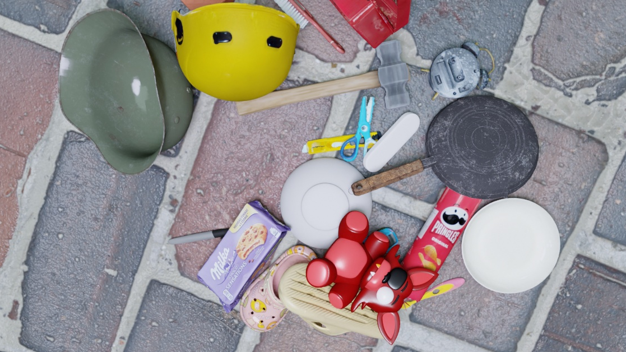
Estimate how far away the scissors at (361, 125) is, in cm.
94.2
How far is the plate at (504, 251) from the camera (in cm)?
97.7
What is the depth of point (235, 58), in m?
0.78
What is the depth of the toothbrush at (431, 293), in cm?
100.5
